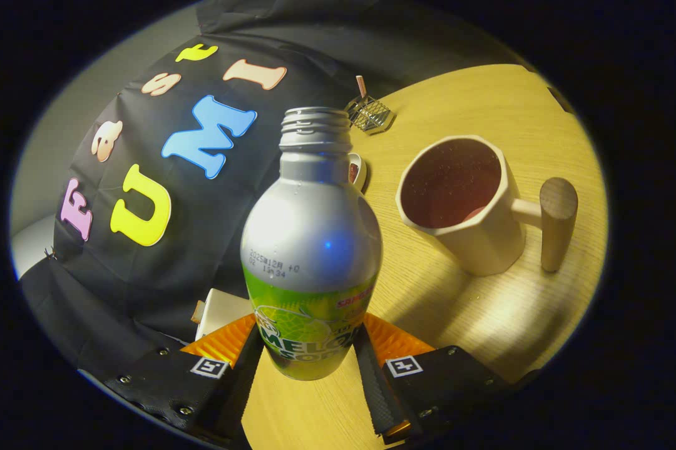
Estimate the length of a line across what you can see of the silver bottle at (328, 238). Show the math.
Real size ~ 6.1 cm
Edge pixels: (241, 259), (378, 227)
Size in the image = sqrt((378 - 241)**2 + (259 - 227)**2) = 141 px
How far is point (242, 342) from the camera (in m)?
0.10
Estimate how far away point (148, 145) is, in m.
0.57
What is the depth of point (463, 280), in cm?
16.6
